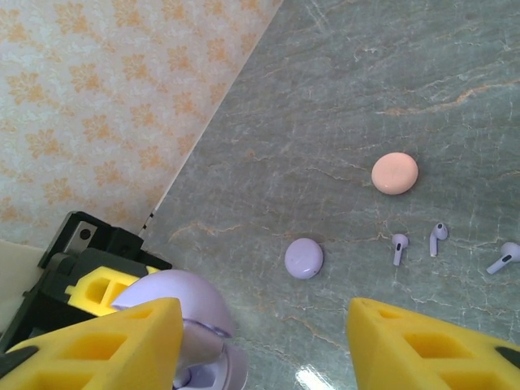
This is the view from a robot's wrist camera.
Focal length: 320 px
Operator: Which direction must the lilac earbud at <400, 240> be moved, horizontally, to be centred in the photograph?
Robot: Left.
Operator: Left or right: which way does the lilac earbud travel to reach the lilac round disc at <304, 255> in this shot?
Robot: Left.
Operator: what move in the camera's directions, left/right, up/down and forward/back, gets the pink round disc at <396, 171> to where the lilac round disc at <304, 255> is?
Robot: 3.8in to the left, then 3.9in down, then 1.2in forward.
Operator: To be placed on the pink round disc at <396, 171>, does the lilac earbud have to go down or up in the frame?
Robot: Up.
Operator: Check this for me: is the lilac round disc at <304, 255> narrower than 2.9in? Return a boolean.
Robot: True
